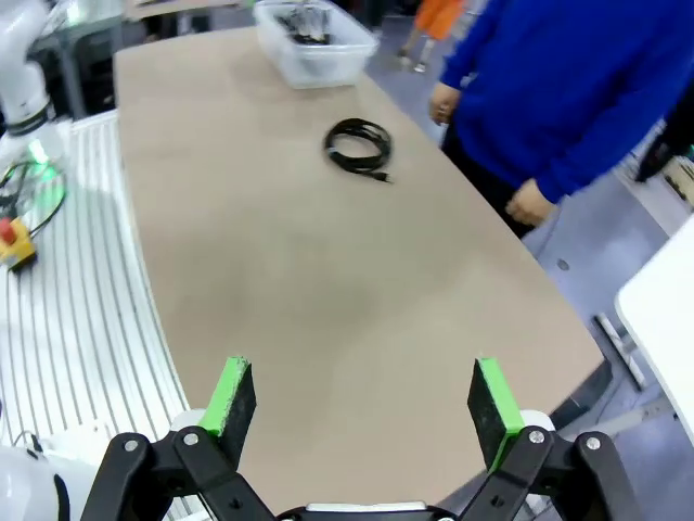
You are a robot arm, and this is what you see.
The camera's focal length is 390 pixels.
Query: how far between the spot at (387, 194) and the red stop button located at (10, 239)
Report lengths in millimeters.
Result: approximately 725 mm
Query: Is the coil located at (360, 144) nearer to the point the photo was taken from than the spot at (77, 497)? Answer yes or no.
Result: no
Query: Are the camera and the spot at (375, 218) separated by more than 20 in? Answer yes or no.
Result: yes
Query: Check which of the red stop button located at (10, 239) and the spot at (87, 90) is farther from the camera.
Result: the spot at (87, 90)
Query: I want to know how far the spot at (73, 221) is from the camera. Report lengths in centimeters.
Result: approximately 67.8 cm
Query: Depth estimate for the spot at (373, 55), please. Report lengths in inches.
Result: approximately 117.0 in
